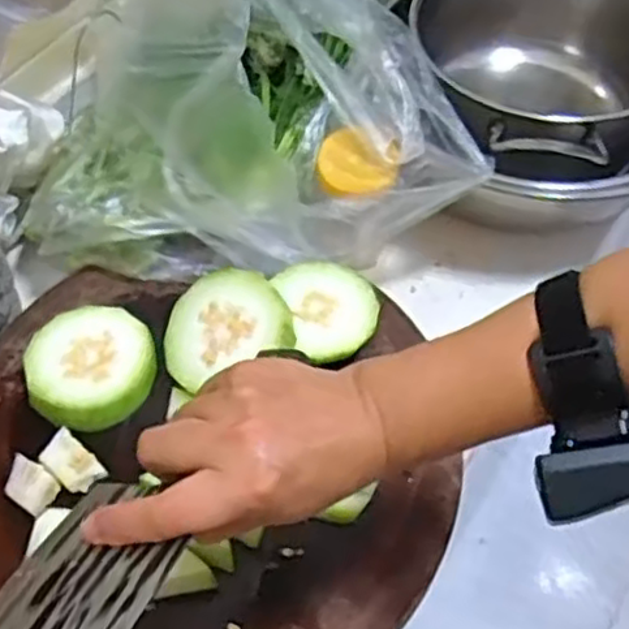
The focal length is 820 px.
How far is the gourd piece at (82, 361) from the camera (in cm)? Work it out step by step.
Opposite edges: (22, 369), (158, 369)
Actual size ≈ 10.7 cm
Size in the image = 158 − 22 = 136 px
Depth = focal length × actual size ÷ size in the image = 820 × 10.7 ÷ 136 = 64.5 cm
